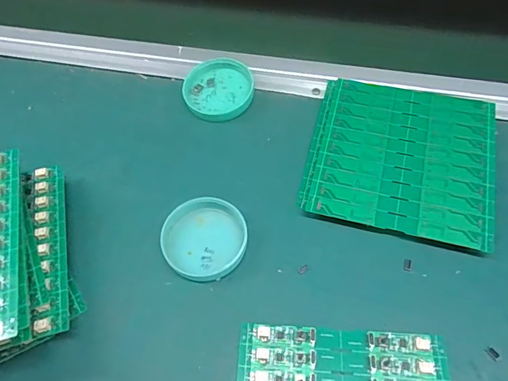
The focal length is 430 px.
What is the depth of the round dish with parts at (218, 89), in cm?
40.9
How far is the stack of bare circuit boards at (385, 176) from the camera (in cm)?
35.7
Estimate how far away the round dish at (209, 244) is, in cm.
33.0
